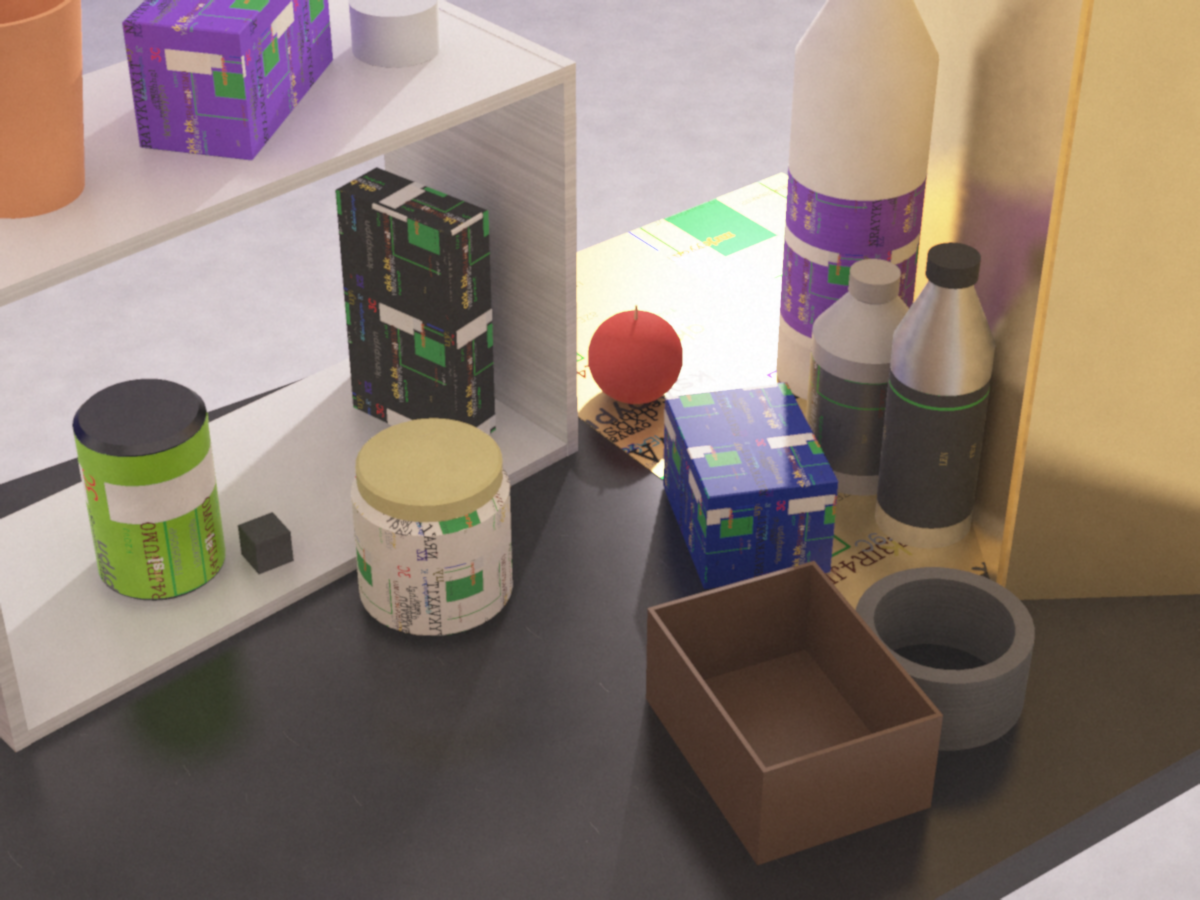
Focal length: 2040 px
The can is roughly 72 mm across.
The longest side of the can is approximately 126 mm.
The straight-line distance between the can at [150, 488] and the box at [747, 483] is 335 mm.
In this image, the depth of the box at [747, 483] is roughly 1170 mm.
